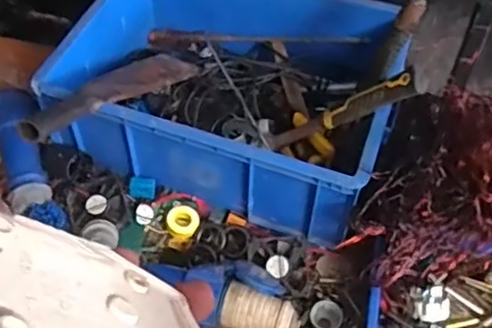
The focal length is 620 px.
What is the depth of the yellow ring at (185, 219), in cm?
91.8
